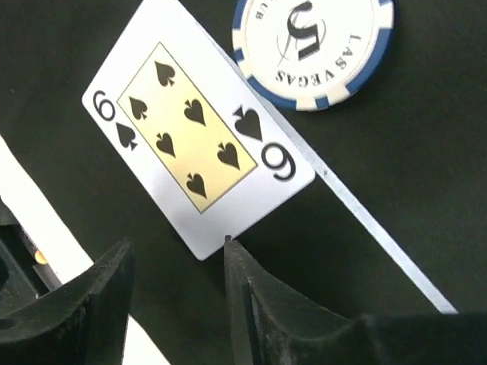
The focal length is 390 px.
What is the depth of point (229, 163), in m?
0.142
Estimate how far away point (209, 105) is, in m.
0.140
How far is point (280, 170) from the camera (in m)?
0.133
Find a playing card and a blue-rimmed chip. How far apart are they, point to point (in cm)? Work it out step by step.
Playing card: pixel (186, 124), depth ≈ 14.8 cm
Blue-rimmed chip: pixel (313, 24), depth ≈ 9.5 cm
Difference across the image ≈ 3.5 cm
Depth difference = 14.8 - 9.5 = 5.3 cm
Straight-line distance = √(difference across the image² + depth difference²) = √(3.5² + 5.3²) = 6.4 cm
